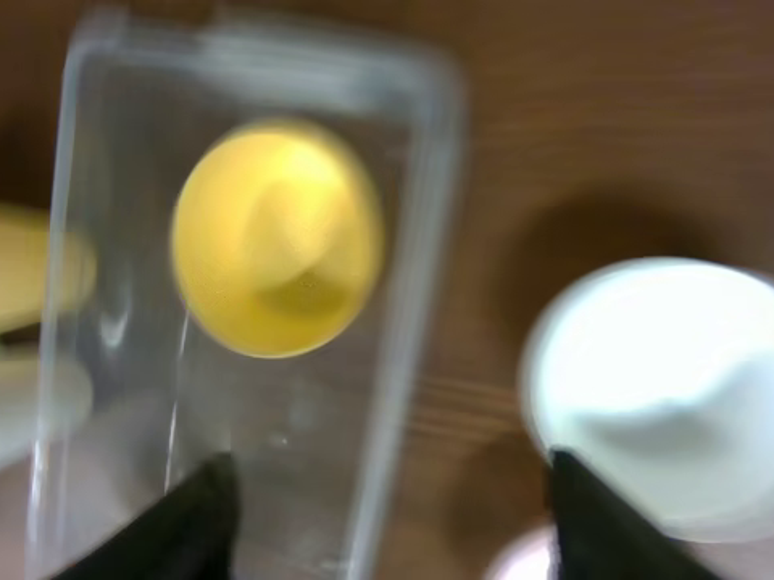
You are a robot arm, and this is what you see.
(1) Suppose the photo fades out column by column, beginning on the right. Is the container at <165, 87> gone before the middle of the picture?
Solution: No.
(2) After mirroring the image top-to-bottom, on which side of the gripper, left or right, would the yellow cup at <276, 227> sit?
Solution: Left.
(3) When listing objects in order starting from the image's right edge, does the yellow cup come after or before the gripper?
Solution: After.
